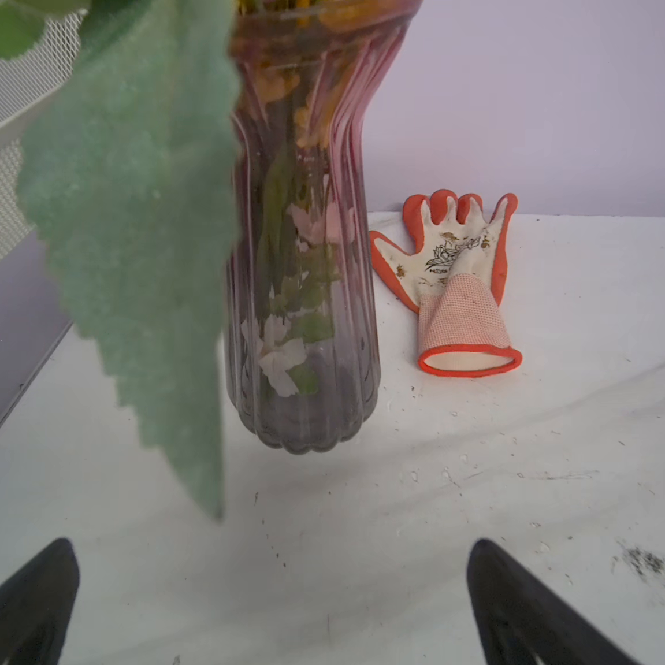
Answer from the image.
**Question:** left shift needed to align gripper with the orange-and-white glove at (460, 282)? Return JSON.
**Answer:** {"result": false}

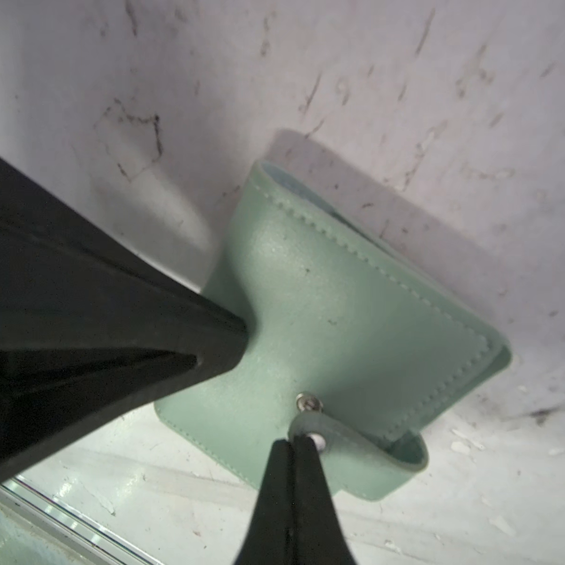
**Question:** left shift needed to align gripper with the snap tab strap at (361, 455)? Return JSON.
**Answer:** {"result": false}

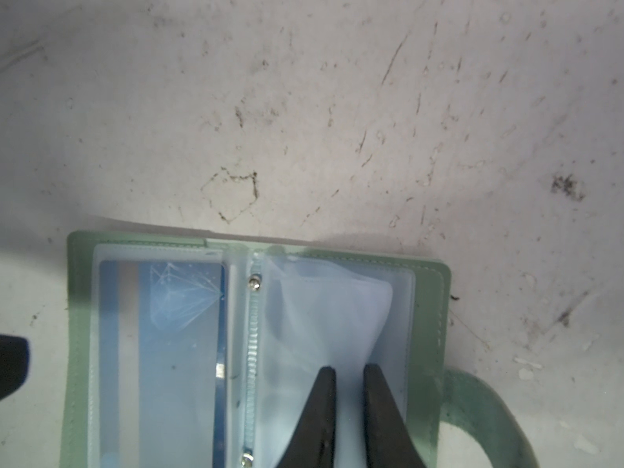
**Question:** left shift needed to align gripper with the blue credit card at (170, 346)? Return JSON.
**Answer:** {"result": true}

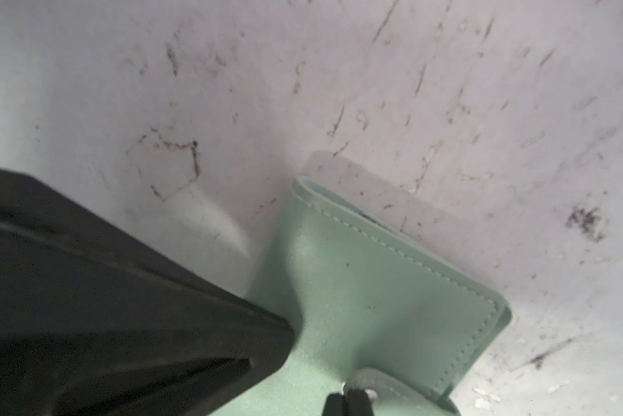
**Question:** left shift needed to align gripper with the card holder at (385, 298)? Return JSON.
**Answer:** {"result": false}

